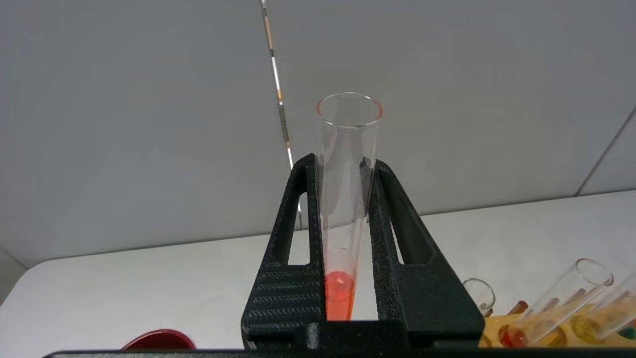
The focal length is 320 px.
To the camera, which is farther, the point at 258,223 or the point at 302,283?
the point at 258,223

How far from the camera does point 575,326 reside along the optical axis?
25.8cm

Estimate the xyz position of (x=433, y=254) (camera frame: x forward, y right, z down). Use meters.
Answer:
(0.083, 0.031, 0.020)

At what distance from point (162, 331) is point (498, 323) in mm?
286

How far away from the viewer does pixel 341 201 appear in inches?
4.59

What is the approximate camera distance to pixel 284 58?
0.30 meters

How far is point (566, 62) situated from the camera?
321mm

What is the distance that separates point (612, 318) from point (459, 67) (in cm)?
24.9

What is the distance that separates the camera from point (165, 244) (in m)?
0.47

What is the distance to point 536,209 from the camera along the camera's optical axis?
0.46 metres

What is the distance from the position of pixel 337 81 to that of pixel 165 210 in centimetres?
27.8

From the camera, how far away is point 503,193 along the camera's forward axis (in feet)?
1.48

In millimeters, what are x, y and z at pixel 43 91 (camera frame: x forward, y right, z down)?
(296, -253, -80)

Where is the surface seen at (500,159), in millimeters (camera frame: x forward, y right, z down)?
(407, 237, -21)

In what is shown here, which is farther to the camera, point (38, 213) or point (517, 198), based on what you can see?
point (517, 198)

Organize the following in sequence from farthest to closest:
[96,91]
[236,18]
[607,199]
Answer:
[607,199]
[96,91]
[236,18]

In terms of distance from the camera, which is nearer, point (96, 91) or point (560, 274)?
point (96, 91)

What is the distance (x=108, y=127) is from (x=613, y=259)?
1.981 ft

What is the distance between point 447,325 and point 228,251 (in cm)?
41.8

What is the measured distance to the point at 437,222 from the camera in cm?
45.6

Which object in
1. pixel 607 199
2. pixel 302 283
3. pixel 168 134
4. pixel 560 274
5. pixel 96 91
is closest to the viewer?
pixel 302 283

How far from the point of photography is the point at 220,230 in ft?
1.50

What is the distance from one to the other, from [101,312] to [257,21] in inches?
15.42
